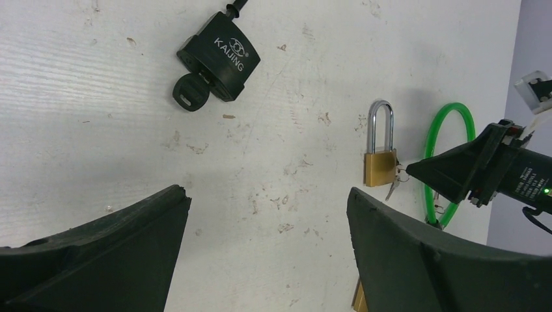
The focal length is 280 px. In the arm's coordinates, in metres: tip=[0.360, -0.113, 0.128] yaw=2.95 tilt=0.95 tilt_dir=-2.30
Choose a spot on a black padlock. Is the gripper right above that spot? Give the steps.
Black padlock: at (219, 58)
Going straight down, the gripper lands at: (190, 165)
Error right in the image: about 0.015 m
Error up in the image: about 0.087 m
Image right, in the arm's axes = (cos(yaw), sin(yaw)) = (cos(2.95), sin(2.95)) = (-0.982, 0.190)
Image up, in the arm's axes = (-sin(yaw), cos(yaw)) = (-0.190, -0.982)
Move = error right * image right + error up * image up = 0.015 * (-0.982, 0.190) + 0.087 * (-0.190, -0.982) = (-0.031, -0.083) m
New position = tip + move = (0.360, -0.113) + (-0.031, -0.083) = (0.329, -0.196) m
Length of the move = sqrt((-0.031)^2 + (-0.083)^2) = 0.089 m
Lined up (within 0.02 m)? 0.089 >= 0.02, so no
